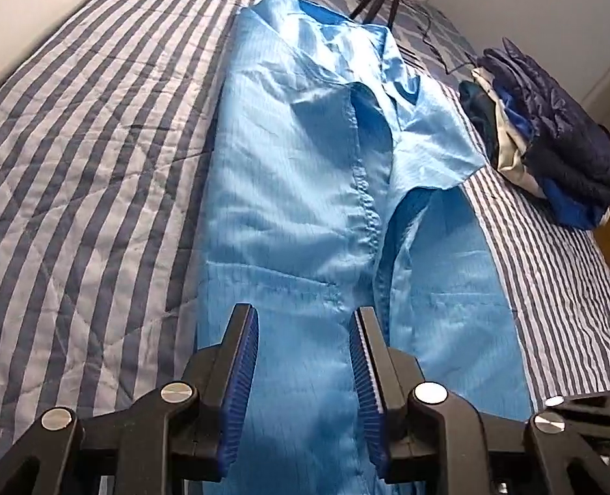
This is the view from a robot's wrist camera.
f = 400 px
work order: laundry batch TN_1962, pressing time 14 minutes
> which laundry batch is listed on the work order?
the work order lists laundry batch TN_1962.
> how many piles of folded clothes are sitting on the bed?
just one
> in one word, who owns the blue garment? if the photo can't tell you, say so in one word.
unknown
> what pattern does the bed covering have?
dark and light stripes
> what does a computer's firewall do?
filters network traffic
> Tell me by how much pixel (356, 227) is farther from the camera than pixel (19, 162).
3.9 inches
